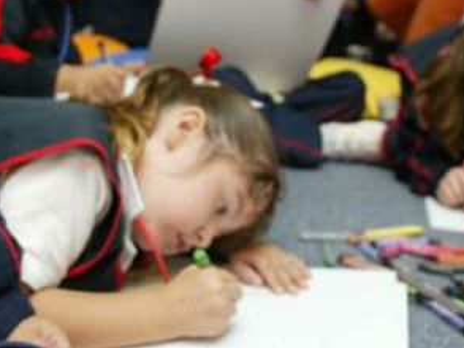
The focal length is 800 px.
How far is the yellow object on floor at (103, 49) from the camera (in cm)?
150.7
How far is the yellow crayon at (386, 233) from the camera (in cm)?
92.4
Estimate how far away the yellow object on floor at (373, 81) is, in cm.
160.7
